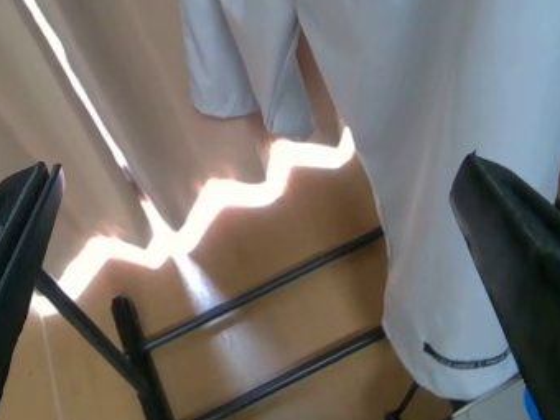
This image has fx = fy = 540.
Which of pixel (x=302, y=200) and pixel (x=490, y=25) is at the greater distance from the camera?

pixel (x=302, y=200)

Which of pixel (x=496, y=91) and pixel (x=224, y=129) is at the greater distance from the camera?

pixel (x=224, y=129)

Which of pixel (x=275, y=14) and pixel (x=366, y=414) is at the greater distance from the camera?

pixel (x=366, y=414)

distance pixel (x=275, y=14) and pixel (x=302, y=200)
(in centimeters) Just the number.

57.0

So how far away from us is pixel (x=185, y=63) in this picture in centimeters? Just the number.

79.9

